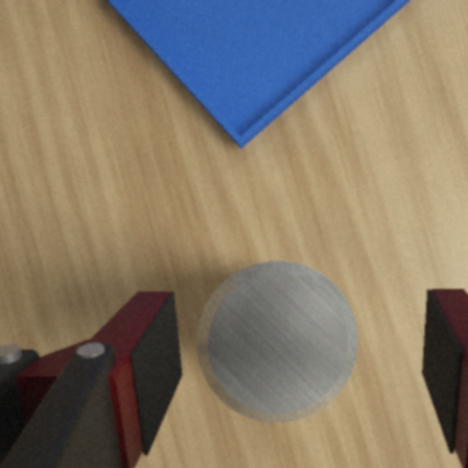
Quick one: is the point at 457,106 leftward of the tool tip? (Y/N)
N.
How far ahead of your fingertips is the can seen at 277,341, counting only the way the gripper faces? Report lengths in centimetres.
3.6 centimetres.
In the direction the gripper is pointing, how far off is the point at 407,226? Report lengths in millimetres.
185 millimetres.
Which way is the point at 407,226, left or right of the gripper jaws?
Right.
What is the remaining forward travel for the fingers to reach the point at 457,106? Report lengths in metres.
0.214 metres.
